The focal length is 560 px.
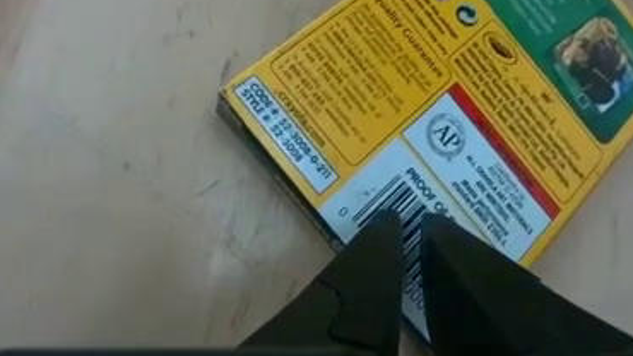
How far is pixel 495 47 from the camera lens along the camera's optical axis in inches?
4.94

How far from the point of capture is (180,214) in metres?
0.108

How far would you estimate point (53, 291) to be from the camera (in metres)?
0.100

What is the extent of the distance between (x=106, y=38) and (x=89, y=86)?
0.40 inches

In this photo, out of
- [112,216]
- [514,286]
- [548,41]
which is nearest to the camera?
[514,286]

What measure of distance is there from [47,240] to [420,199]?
0.069 m

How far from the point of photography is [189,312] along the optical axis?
0.348 feet

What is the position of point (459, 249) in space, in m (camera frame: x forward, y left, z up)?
(0.087, -0.023, -0.011)

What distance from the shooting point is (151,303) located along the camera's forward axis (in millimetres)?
104

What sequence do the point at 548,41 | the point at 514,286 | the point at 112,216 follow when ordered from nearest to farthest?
1. the point at 514,286
2. the point at 112,216
3. the point at 548,41

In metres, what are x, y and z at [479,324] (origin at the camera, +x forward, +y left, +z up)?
(0.069, -0.020, -0.018)

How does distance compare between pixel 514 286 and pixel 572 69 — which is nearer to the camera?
pixel 514 286

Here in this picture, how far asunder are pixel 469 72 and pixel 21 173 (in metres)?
0.092

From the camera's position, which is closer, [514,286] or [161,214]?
[514,286]

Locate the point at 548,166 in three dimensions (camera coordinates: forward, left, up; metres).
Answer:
(0.124, -0.054, 0.003)

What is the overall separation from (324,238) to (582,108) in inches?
2.82

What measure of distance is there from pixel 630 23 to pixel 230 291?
0.123 metres

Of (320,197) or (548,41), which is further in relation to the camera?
(548,41)

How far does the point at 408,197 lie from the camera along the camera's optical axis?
0.368ft

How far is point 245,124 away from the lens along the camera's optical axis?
0.346 ft

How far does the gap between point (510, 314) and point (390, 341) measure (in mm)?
16

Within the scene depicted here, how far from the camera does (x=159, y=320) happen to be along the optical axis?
4.11 inches

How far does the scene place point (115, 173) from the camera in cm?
10.6
